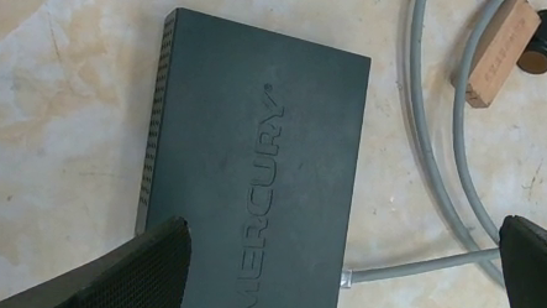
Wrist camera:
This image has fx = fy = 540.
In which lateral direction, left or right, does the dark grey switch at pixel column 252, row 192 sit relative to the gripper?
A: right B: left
B
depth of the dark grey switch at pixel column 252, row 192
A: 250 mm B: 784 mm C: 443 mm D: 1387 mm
A
